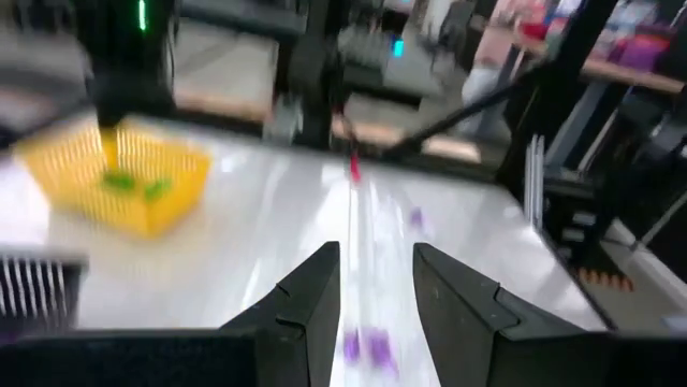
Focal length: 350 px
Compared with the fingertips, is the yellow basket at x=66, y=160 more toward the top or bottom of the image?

top

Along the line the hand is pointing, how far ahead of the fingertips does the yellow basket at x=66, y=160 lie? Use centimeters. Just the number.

26.8

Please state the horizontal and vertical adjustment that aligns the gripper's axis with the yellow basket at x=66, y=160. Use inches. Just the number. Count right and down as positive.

[-12.5, 1.4]

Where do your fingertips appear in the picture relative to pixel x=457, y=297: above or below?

above

